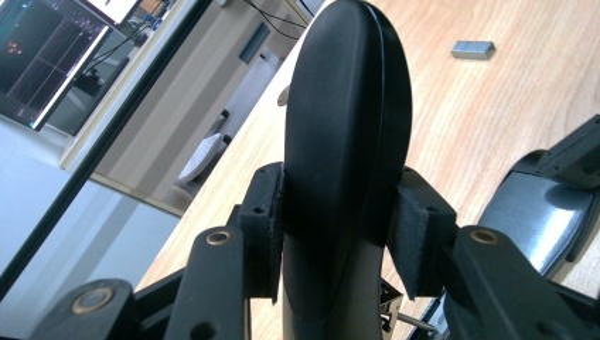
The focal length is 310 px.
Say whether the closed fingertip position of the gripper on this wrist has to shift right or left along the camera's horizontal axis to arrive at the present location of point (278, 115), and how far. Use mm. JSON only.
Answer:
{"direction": "left", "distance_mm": 45}

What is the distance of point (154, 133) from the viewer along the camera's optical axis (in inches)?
55.48

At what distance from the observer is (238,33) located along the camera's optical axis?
1523 mm

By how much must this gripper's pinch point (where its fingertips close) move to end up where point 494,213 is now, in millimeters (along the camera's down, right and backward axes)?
(21, 117, -85)

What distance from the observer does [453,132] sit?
10.40 inches

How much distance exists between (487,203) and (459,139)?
63mm

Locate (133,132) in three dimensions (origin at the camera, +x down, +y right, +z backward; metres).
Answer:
(-0.166, -0.736, -1.348)

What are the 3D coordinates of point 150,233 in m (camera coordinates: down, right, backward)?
(0.290, -0.691, -1.411)

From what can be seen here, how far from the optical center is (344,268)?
77 millimetres

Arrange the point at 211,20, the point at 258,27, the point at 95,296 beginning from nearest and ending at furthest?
the point at 95,296, the point at 211,20, the point at 258,27

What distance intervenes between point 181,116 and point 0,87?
79.0 centimetres

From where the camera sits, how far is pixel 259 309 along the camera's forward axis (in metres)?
0.317

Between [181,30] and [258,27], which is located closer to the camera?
[181,30]

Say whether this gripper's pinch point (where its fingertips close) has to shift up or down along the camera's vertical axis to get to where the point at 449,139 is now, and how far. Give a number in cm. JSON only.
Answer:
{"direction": "up", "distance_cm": 3.4}

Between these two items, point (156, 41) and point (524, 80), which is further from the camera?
point (156, 41)

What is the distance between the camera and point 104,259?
1319 millimetres

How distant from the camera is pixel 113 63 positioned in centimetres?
164.8

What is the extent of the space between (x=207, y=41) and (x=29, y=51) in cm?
81.7

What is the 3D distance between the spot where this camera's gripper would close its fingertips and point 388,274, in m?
0.164

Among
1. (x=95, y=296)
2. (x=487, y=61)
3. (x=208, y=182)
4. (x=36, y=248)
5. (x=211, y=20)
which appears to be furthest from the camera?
(x=211, y=20)

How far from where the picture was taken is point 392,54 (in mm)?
72

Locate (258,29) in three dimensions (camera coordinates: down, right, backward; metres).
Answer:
(-0.710, -0.213, -1.542)

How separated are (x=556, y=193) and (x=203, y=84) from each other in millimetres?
1533

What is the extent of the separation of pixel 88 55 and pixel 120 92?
1.986ft

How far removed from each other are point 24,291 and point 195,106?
1.011 metres

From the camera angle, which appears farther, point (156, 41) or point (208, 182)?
point (156, 41)

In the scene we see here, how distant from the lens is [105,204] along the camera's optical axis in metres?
1.279
